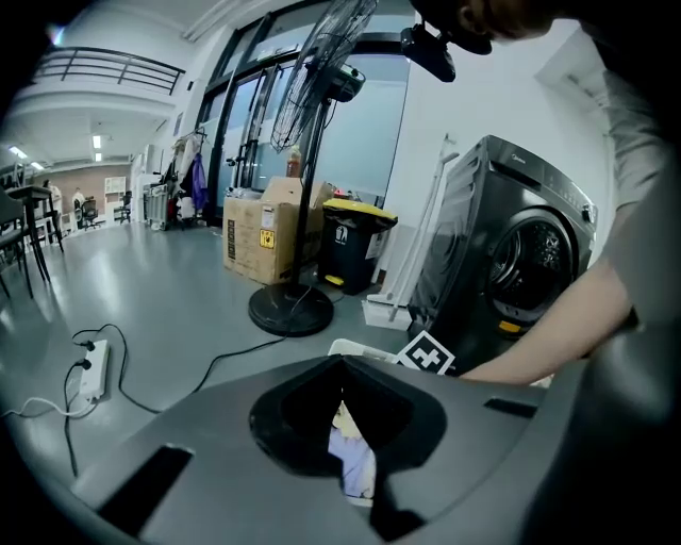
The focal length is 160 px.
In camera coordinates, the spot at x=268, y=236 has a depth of 797 mm.
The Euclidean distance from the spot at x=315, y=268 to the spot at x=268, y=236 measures 570 mm.
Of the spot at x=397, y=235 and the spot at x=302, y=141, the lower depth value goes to the spot at x=397, y=235.
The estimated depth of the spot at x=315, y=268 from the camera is 1316 mm.
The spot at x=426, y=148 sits 868 mm from the camera.
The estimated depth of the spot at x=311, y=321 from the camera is 658 mm.
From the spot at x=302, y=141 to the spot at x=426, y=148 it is 1218 mm.
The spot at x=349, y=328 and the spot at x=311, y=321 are 187 mm apart.
